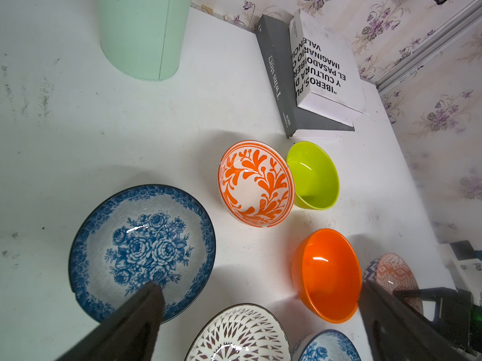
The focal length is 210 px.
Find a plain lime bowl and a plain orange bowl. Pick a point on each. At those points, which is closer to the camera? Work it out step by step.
Plain lime bowl: pixel (312, 167), depth ≈ 38.6 cm
Plain orange bowl: pixel (326, 273), depth ≈ 32.6 cm
Depths: 32.6 < 38.6
Closer to the camera: plain orange bowl
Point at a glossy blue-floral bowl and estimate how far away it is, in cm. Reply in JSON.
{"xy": [144, 239], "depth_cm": 23.1}
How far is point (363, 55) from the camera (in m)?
0.670
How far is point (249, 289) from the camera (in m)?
0.278
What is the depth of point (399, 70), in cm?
72.8
